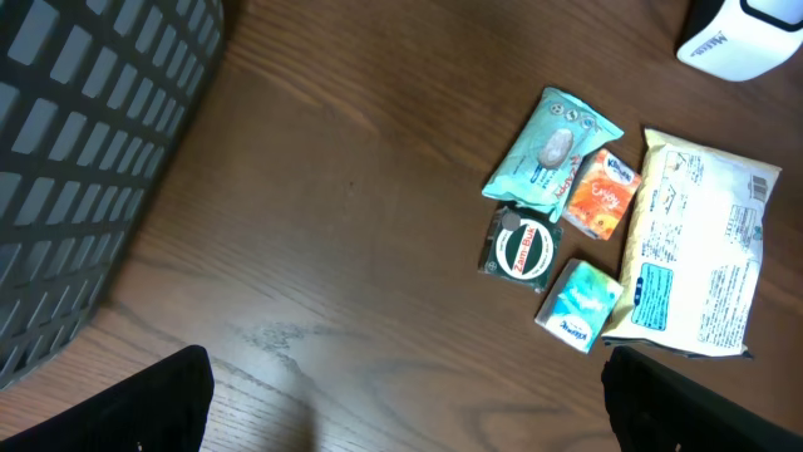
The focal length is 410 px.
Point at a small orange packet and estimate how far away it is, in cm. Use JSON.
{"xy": [606, 187], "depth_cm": 38.1}
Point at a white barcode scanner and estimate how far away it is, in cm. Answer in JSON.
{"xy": [743, 35], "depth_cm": 37.8}
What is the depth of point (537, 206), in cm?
38.1
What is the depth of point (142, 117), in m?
0.263
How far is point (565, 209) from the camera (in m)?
0.380
